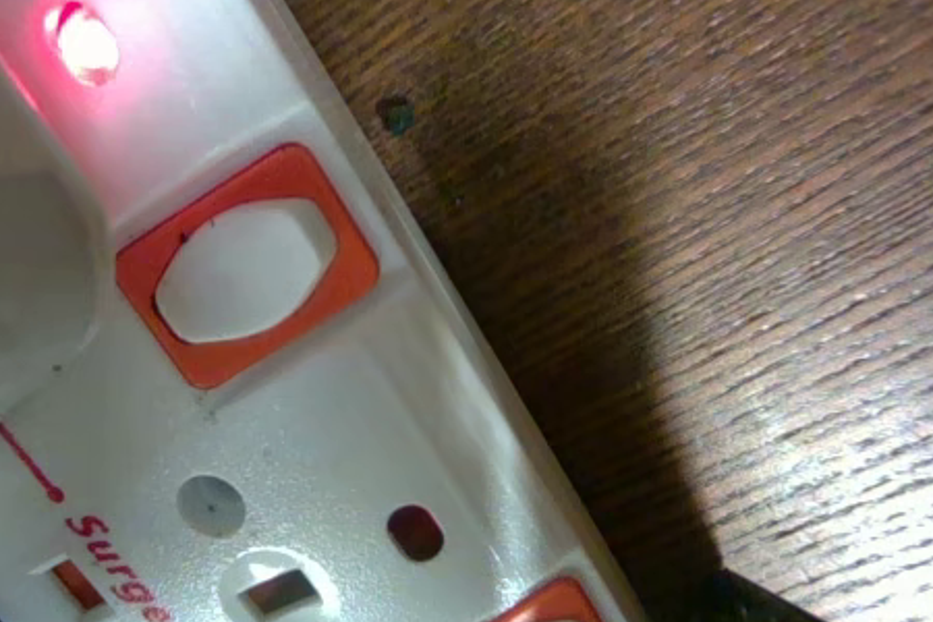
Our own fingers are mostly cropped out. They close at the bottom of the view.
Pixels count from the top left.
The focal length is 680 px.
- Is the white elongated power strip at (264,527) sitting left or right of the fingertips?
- left
